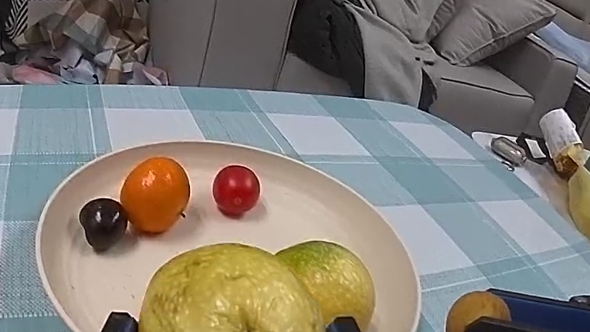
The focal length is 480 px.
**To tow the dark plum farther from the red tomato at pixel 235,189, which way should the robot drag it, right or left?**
left

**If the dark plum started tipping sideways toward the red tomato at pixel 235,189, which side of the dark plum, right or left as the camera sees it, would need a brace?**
right

